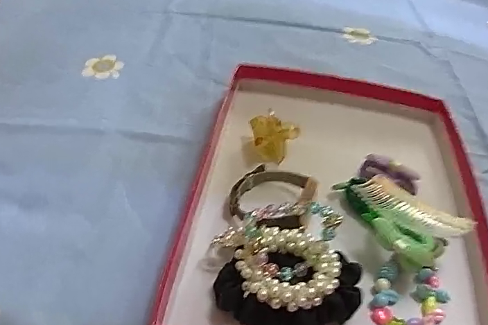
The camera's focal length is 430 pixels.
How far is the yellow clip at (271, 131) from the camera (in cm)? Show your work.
Physical size ≈ 3.6 cm
Edge pixels: (259, 156), (279, 118)
Size in the image = √((279 - 259)² + (156 - 118)²) = 43 px
Distance from the camera = focal length · physical size / size in the image = 430 · 3.6 / 43 = 36.0 cm
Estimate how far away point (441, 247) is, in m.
0.28
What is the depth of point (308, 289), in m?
0.23
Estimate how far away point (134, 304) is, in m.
0.25
